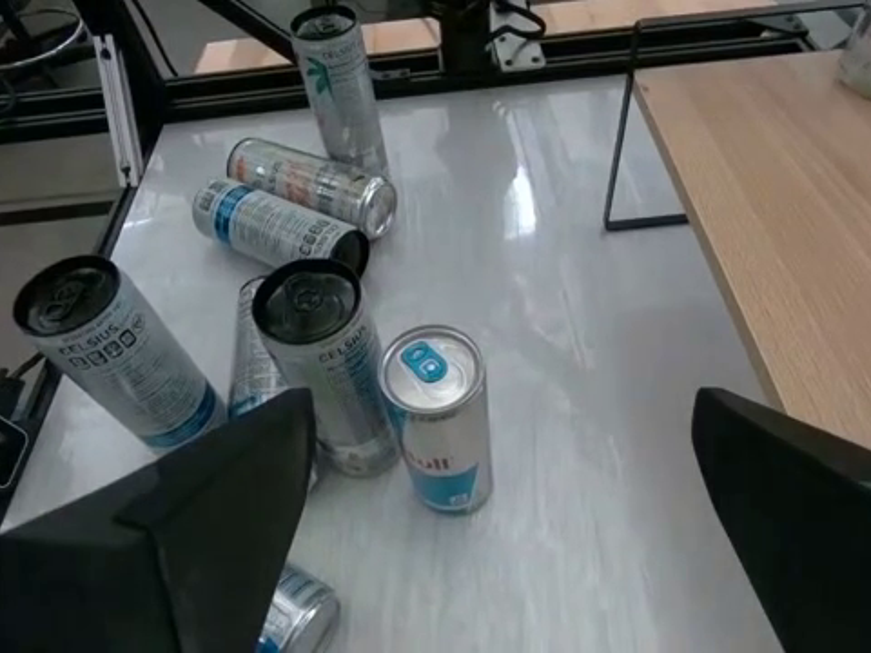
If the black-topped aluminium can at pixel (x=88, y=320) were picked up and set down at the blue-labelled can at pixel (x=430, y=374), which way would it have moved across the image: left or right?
Right.
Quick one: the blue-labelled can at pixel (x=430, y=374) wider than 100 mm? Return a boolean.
False
